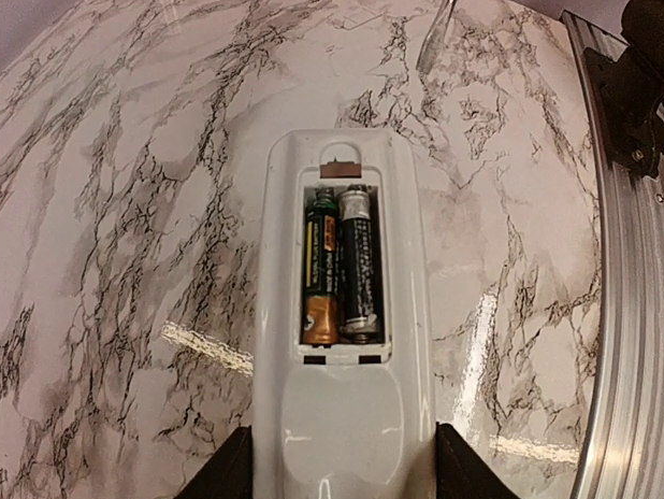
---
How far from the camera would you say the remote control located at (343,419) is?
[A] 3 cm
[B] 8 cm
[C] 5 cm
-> [B]
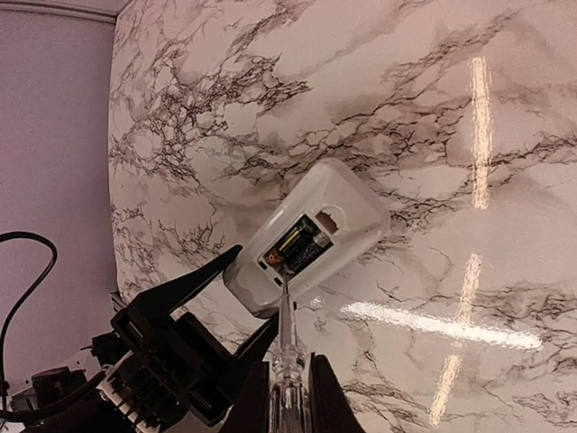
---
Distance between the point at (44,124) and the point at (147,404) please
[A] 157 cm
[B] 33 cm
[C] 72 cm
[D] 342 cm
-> [C]
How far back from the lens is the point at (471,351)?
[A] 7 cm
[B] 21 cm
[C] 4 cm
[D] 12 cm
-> [B]
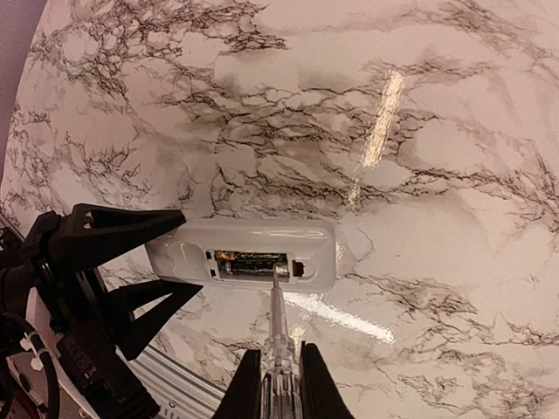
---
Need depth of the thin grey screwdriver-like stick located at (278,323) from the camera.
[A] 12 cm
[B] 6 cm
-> [A]
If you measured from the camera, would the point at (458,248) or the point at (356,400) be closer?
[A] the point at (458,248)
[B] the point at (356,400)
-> [A]
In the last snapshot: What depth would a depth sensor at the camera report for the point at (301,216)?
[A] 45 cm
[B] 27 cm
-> [B]
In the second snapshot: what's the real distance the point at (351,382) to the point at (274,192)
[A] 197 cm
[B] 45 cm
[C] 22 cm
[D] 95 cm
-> [C]
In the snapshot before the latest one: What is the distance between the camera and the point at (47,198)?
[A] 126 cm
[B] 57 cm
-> [B]
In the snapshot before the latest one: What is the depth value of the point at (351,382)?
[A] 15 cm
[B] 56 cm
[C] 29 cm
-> [C]
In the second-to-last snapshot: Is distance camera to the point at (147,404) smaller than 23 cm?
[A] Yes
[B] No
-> [A]
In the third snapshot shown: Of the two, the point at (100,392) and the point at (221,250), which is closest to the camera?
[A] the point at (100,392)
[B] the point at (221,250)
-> [A]
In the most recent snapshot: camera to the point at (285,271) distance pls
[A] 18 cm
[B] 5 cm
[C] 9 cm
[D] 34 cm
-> [A]
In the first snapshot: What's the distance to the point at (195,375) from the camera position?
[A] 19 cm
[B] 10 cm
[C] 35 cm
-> [A]
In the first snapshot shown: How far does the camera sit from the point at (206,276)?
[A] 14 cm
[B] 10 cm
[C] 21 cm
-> [C]
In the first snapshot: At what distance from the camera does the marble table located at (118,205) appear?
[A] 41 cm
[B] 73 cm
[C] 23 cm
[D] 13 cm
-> [C]
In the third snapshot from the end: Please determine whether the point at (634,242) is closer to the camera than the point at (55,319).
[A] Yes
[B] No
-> [B]
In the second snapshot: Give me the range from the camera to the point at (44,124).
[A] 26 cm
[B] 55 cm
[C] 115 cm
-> [B]
